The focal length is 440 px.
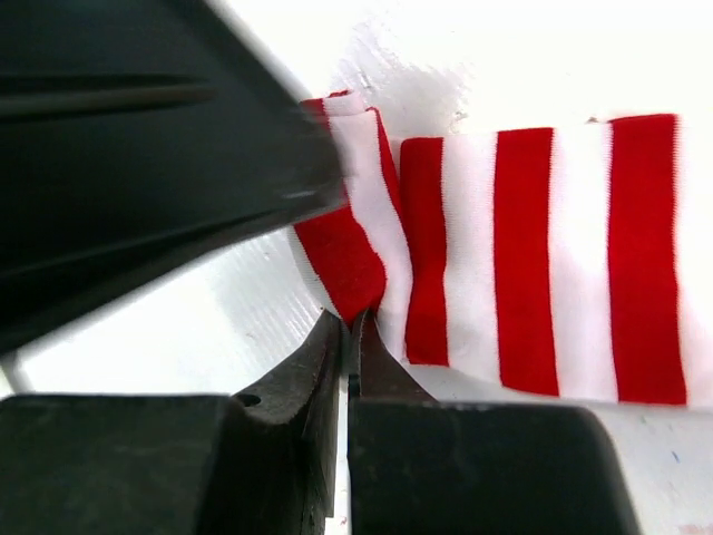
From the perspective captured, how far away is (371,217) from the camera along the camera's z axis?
0.129m

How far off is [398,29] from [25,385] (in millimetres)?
264

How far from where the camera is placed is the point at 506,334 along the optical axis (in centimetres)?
13.5

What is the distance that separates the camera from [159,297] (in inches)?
7.80

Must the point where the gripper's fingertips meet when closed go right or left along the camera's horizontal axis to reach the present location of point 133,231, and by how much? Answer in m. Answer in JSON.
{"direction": "left", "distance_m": 0.026}

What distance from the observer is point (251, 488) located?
0.042m

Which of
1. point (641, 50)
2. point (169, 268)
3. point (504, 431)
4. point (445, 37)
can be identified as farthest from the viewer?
point (445, 37)

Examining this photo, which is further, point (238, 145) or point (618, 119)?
point (618, 119)

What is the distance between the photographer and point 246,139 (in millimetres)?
67

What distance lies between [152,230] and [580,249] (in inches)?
4.51

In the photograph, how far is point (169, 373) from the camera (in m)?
0.198

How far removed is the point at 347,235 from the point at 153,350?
129mm

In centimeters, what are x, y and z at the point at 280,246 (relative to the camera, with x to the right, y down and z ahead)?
(-3.4, -0.7, 17.2)

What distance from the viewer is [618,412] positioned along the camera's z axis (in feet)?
0.428

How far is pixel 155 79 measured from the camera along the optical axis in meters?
0.056

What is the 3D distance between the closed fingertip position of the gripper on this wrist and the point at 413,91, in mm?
81

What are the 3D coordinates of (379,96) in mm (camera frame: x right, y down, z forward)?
(5, -60, 154)

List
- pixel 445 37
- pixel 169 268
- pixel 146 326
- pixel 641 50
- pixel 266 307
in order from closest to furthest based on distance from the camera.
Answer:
1. pixel 169 268
2. pixel 641 50
3. pixel 445 37
4. pixel 266 307
5. pixel 146 326

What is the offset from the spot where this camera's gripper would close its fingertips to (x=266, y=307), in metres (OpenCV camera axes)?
(-0.034, -0.002, 0.027)

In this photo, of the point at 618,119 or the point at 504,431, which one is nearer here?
the point at 504,431

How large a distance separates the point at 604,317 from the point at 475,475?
0.373 feet

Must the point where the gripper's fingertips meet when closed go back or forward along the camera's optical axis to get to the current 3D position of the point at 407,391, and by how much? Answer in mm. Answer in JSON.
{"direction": "back", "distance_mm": 70}

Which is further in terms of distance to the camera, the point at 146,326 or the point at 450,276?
the point at 146,326

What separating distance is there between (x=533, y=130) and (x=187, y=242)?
11.0 centimetres

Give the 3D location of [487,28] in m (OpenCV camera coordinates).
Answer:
(0.039, -0.076, 0.139)

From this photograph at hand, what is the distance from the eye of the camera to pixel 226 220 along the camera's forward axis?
0.069 metres
